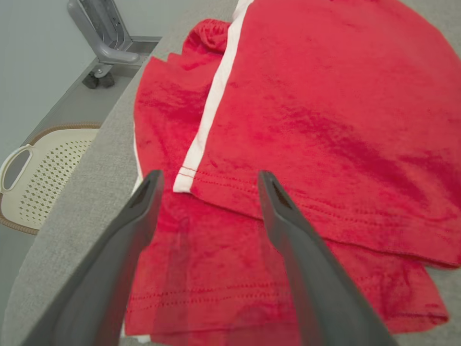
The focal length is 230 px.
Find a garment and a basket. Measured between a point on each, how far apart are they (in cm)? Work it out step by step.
Garment: pixel (328, 95), depth: about 13.3 cm
Basket: pixel (57, 148), depth: about 56.1 cm
Difference across the image: about 42.4 cm
Depth difference = 56.1 - 13.3 = 42.8 cm
Total distance = sqrt(difference across the image^2 + depth difference^2) = sqrt(42.4^2 + 42.8^2) = 60.2 cm
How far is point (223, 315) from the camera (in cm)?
11.4
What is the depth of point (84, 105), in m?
0.81
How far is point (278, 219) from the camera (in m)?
0.08
